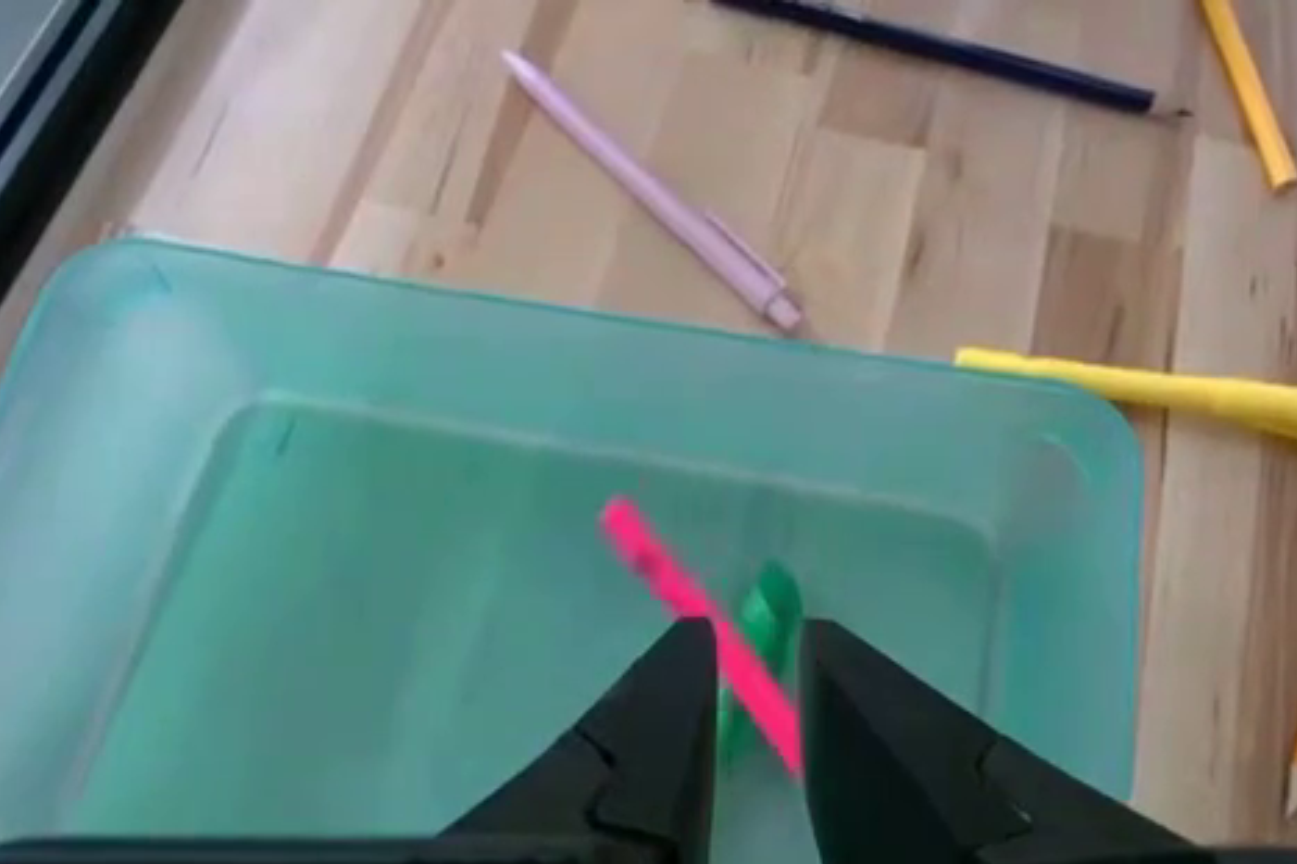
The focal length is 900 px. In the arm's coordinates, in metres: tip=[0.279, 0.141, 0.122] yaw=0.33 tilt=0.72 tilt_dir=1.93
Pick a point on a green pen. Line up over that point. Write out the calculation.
Green pen: at (765, 618)
Where the gripper would land: (742, 769)
Gap right in the picture ≈ 0.006 m
Gap up in the picture ≈ 0.037 m
Picture right, in the arm's axes = (cos(yaw), sin(yaw)) = (cos(0.33), sin(0.33)) = (0.946, 0.324)
Picture up, in the arm's axes = (-sin(yaw), cos(yaw)) = (-0.324, 0.946)
Move = gap right · picture right + gap up · picture up = 0.006 · (0.946, 0.324) + 0.037 · (-0.324, 0.946) = (-0.006, 0.037) m
New position = tip + move = (0.279, 0.141) + (-0.006, 0.037) = (0.273, 0.178) m
Length of the move = √((-0.006)² + 0.037²) = 0.037 m
Lined up before moving (within 0.02 m)? 0.037 ≥ 0.02, so no
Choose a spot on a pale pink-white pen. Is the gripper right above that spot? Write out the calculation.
Pale pink-white pen: at (648, 190)
Where the gripper would land: (742, 769)
Gap right in the picture ≈ -0.028 m
Gap up in the picture ≈ 0.182 m
Picture right, in the arm's axes = (cos(yaw), sin(yaw)) = (cos(0.33), sin(0.33)) = (0.946, 0.324)
Picture up, in the arm's axes = (-sin(yaw), cos(yaw)) = (-0.324, 0.946)
Move = gap right · picture right + gap up · picture up = -0.028 · (0.946, 0.324) + 0.182 · (-0.324, 0.946) = (-0.085, 0.163) m
New position = tip + move = (0.279, 0.141) + (-0.085, 0.163) = (0.194, 0.304) m
Length of the move = √((-0.085)² + 0.163²) = 0.184 m
Lined up (within 0.02 m)? 0.184 ≥ 0.02, so no
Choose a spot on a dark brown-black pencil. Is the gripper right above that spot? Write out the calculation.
Dark brown-black pencil: at (948, 45)
Where the gripper would land: (742, 769)
Gap right in the picture ≈ 0.077 m
Gap up in the picture ≈ 0.244 m
Picture right, in the arm's axes = (cos(yaw), sin(yaw)) = (cos(0.33), sin(0.33)) = (0.946, 0.324)
Picture up, in the arm's axes = (-sin(yaw), cos(yaw)) = (-0.324, 0.946)
Move = gap right · picture right + gap up · picture up = 0.077 · (0.946, 0.324) + 0.244 · (-0.324, 0.946) = (-0.006, 0.256) m
New position = tip + move = (0.279, 0.141) + (-0.006, 0.256) = (0.273, 0.397) m
Length of the move = √((-0.006)² + 0.256²) = 0.256 m
Lined up (within 0.02 m)? 0.256 ≥ 0.02, so no
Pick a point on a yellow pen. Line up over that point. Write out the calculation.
Yellow pen: at (1206, 404)
Where the gripper would land: (742, 769)
Gap right in the picture ≈ 0.137 m
Gap up in the picture ≈ 0.101 m
Picture right, in the arm's axes = (cos(yaw), sin(yaw)) = (cos(0.33), sin(0.33)) = (0.946, 0.324)
Picture up, in the arm's axes = (-sin(yaw), cos(yaw)) = (-0.324, 0.946)
Move = gap right · picture right + gap up · picture up = 0.137 · (0.946, 0.324) + 0.101 · (-0.324, 0.946) = (0.097, 0.140) m
New position = tip + move = (0.279, 0.141) + (0.097, 0.140) = (0.376, 0.281) m
Length of the move = √(0.097² + 0.140²) = 0.170 m
Lined up before moving (within 0.02 m)? 0.170 ≥ 0.02, so no
